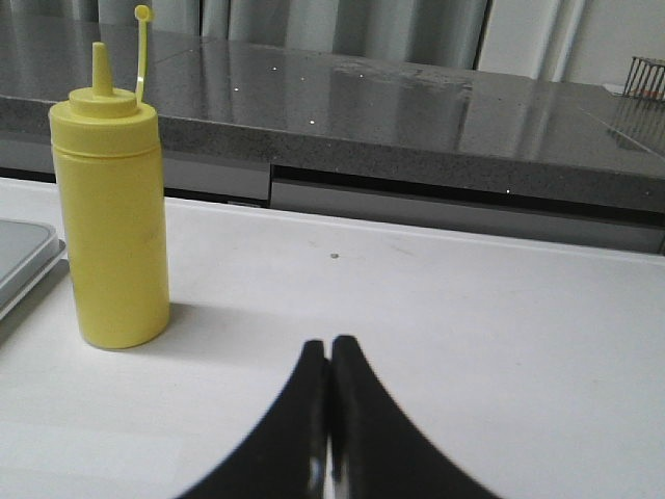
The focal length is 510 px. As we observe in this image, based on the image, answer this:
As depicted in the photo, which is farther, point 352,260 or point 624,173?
point 624,173

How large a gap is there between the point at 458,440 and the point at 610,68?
1.029 m

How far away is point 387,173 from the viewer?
0.558 meters

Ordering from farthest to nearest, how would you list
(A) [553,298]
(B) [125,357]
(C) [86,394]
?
1. (A) [553,298]
2. (B) [125,357]
3. (C) [86,394]

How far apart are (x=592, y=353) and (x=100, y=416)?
364 mm

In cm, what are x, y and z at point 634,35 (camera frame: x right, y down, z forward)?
(62.1, -41.1, 105.0)

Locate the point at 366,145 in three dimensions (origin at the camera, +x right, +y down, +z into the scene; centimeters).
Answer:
(3.9, -9.8, 54.4)

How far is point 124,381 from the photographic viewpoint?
33.4 cm

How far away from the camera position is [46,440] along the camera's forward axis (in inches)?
11.36

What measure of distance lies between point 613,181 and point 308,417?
56.3cm

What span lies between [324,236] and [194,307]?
0.178 m

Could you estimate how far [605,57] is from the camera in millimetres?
1069

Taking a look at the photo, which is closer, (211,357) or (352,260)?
(211,357)

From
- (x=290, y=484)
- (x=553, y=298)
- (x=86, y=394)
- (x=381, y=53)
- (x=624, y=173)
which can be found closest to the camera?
(x=290, y=484)

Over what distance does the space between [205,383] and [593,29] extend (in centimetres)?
107.2

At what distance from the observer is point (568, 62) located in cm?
107.2

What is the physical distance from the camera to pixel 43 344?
0.355 meters

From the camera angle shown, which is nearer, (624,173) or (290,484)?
(290,484)

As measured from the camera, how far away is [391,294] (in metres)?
0.460

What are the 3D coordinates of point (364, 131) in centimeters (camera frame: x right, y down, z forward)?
(3.9, -12.0, 57.9)

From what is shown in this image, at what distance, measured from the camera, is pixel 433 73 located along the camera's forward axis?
1.001 m

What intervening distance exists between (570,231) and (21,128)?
0.621 meters

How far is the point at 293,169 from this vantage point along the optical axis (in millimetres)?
590
